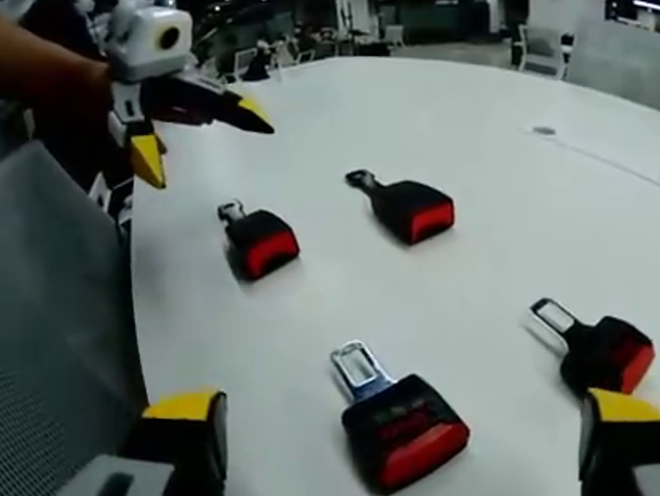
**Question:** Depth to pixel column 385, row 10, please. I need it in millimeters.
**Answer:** Approximately 5285 millimeters.

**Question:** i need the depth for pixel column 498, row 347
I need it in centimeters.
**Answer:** Roughly 18.1 centimeters from the viewpoint.

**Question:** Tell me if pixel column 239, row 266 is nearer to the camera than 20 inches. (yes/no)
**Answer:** yes

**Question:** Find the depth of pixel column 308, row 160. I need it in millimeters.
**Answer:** 463 millimeters or so.

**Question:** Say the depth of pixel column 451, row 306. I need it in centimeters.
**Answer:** 21.4 centimeters, roughly.

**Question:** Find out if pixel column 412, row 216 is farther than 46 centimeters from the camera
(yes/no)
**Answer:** no

